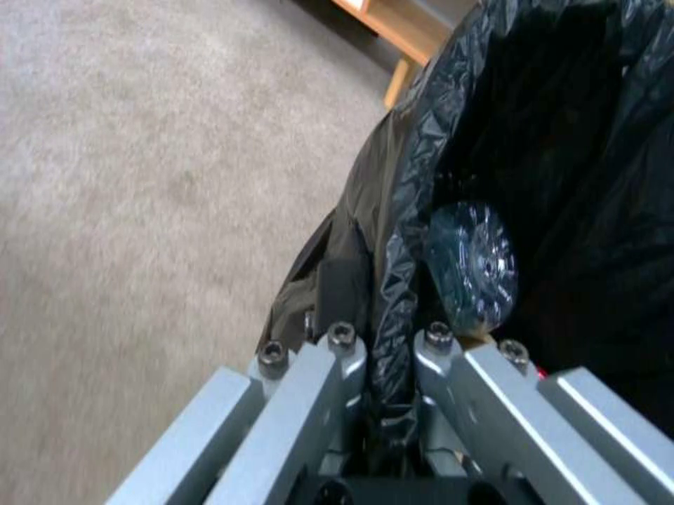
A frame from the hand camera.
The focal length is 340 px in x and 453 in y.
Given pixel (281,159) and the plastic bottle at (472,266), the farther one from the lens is pixel (281,159).
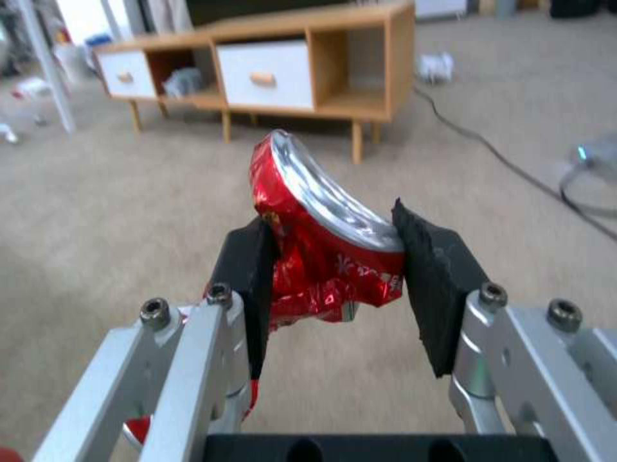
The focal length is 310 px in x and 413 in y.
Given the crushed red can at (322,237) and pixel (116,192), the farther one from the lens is pixel (116,192).
